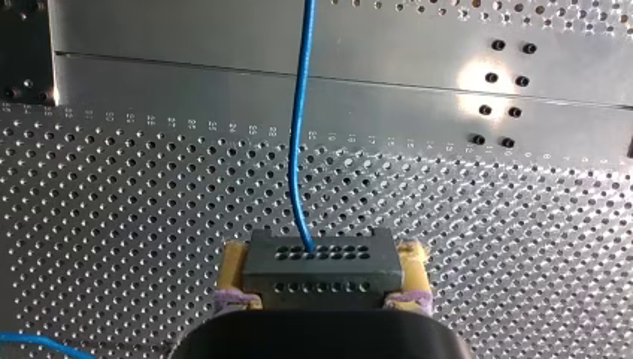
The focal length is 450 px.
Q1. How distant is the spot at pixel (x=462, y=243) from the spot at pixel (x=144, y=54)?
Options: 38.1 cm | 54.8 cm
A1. 38.1 cm

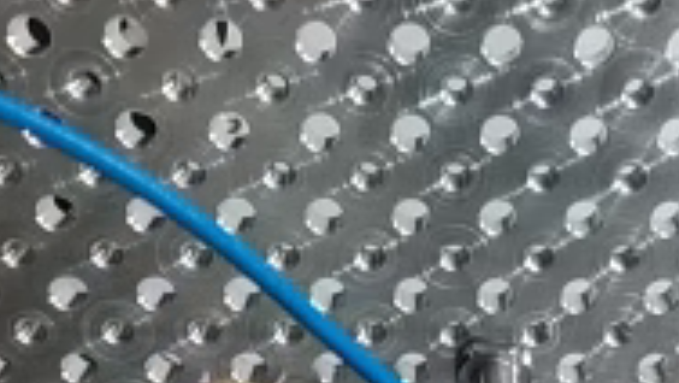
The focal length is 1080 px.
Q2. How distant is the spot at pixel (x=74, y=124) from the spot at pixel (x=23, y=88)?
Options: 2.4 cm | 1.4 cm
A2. 1.4 cm

